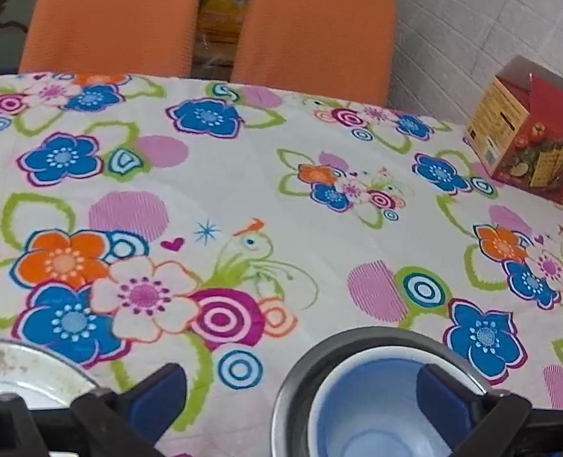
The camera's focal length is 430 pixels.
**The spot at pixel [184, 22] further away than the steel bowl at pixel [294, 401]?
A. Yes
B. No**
A

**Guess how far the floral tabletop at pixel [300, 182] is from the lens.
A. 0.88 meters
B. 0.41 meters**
B

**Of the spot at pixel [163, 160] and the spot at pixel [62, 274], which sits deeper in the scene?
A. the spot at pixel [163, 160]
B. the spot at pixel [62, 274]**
A

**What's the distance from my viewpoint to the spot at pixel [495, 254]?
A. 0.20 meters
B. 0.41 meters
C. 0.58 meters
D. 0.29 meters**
B

